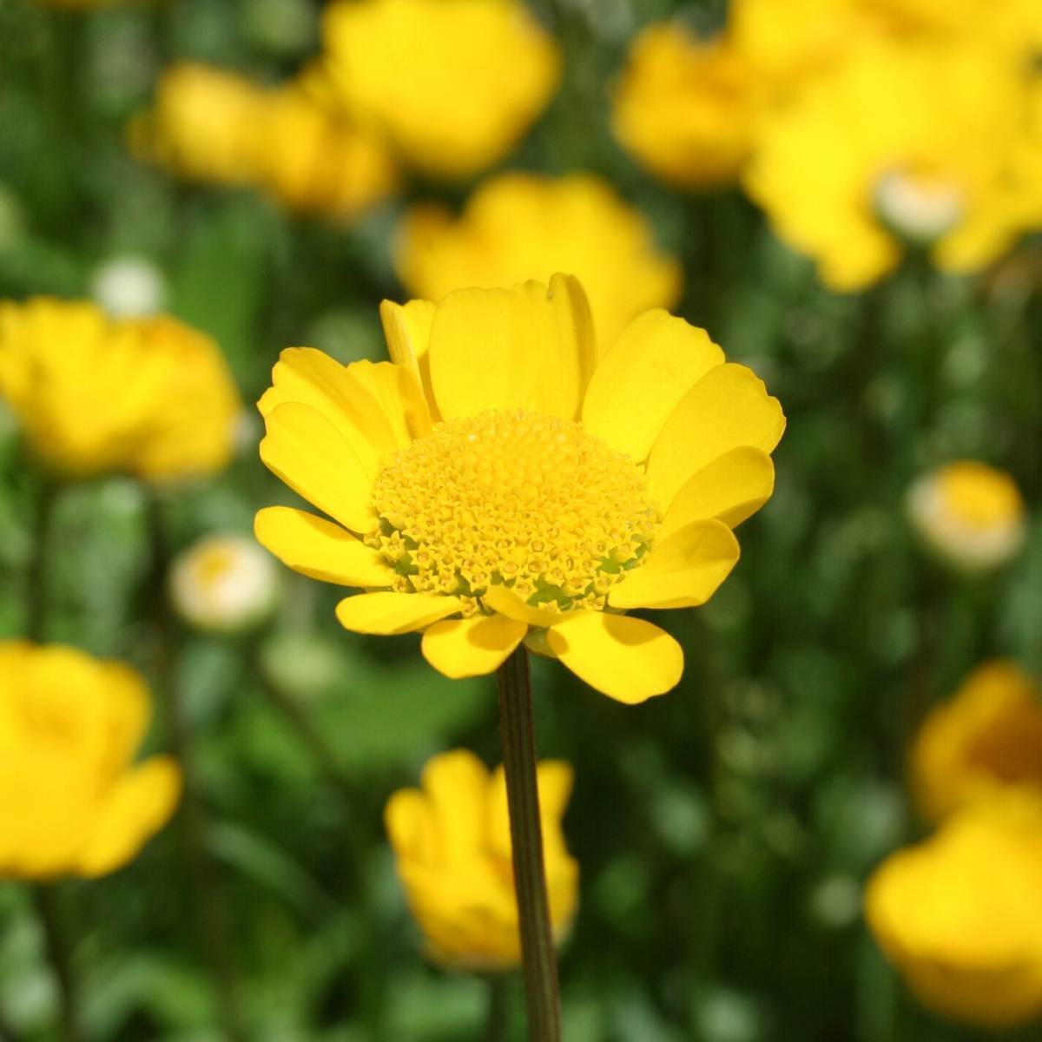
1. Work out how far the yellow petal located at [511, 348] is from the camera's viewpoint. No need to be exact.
It's about 141 millimetres away.
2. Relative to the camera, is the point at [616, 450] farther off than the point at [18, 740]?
no
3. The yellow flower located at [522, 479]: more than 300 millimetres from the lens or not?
no
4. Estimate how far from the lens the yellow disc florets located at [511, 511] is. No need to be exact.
I'd say 133 millimetres.
